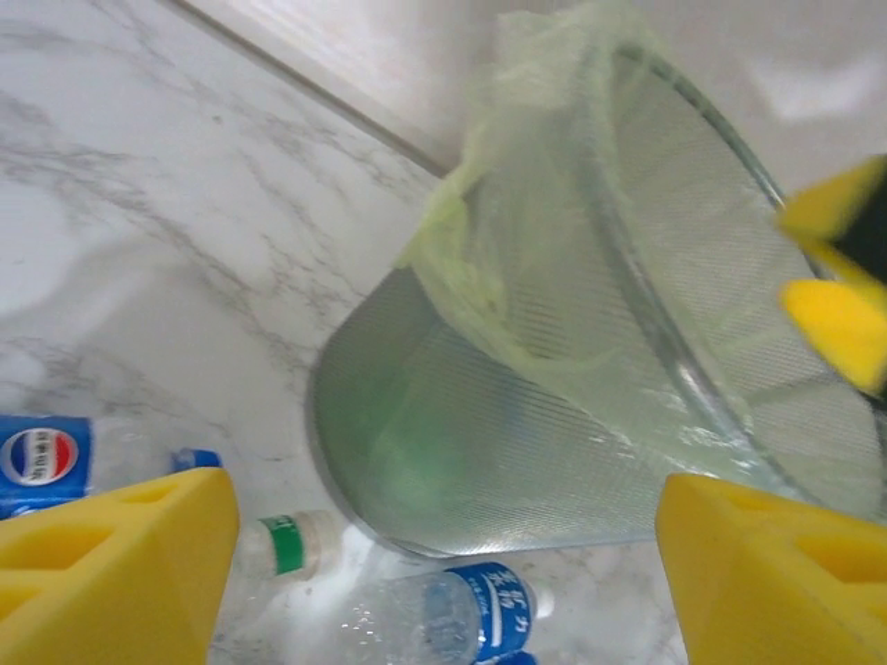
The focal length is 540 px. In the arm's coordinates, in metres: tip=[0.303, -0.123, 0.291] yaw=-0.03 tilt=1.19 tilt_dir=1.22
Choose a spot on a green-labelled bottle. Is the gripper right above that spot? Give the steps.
Green-labelled bottle: at (279, 547)
Spot straight below the gripper: (114, 604)
Gap right in the picture ≈ 0.066 m
Gap up in the picture ≈ 0.031 m
Picture right, in the arm's axes = (cos(yaw), sin(yaw)) = (cos(-0.03), sin(-0.03)) = (1.000, -0.030)
Picture up, in the arm's axes = (-sin(yaw), cos(yaw)) = (0.030, 1.000)
Move = gap right · picture right + gap up · picture up = 0.066 · (1.000, -0.030) + 0.031 · (0.030, 1.000) = (0.067, 0.029) m
Target = tip + move = (0.303, -0.123) + (0.067, 0.029) = (0.370, -0.094) m
Distance to move = √(0.067² + 0.029²) = 0.073 m
Lined up (within 0.02 m)? 0.073 ≥ 0.02, so no
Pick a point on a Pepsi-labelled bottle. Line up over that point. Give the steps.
Pepsi-labelled bottle: at (56, 455)
Spot straight below the gripper: (114, 604)
Gap right in the picture ≈ -0.053 m
Gap up in the picture ≈ 0.053 m
Picture right, in the arm's axes = (cos(yaw), sin(yaw)) = (cos(-0.03), sin(-0.03)) = (1.000, -0.030)
Picture up, in the arm's axes = (-sin(yaw), cos(yaw)) = (0.030, 1.000)
Move = gap right · picture right + gap up · picture up = -0.053 · (1.000, -0.030) + 0.053 · (0.030, 1.000) = (-0.051, 0.055) m
Target = tip + move = (0.303, -0.123) + (-0.051, 0.055) = (0.252, -0.068) m
Distance to move = √((-0.051)² + 0.055²) = 0.075 m
Lined up before the move (within 0.02 m)? 0.075 ≥ 0.02, so no
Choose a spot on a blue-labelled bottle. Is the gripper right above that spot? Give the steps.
Blue-labelled bottle: at (464, 615)
Spot straight below the gripper: (114, 604)
Gap right in the picture ≈ 0.194 m
Gap up in the picture ≈ 0.004 m
Picture right, in the arm's axes = (cos(yaw), sin(yaw)) = (cos(-0.03), sin(-0.03)) = (1.000, -0.030)
Picture up, in the arm's axes = (-sin(yaw), cos(yaw)) = (0.030, 1.000)
Move = gap right · picture right + gap up · picture up = 0.194 · (1.000, -0.030) + 0.004 · (0.030, 1.000) = (0.194, -0.002) m
Target = tip + move = (0.303, -0.123) + (0.194, -0.002) = (0.497, -0.125) m
Distance to move = √(0.194² + (-0.002)²) = 0.194 m
Lined up (within 0.02 m)? 0.194 ≥ 0.02, so no
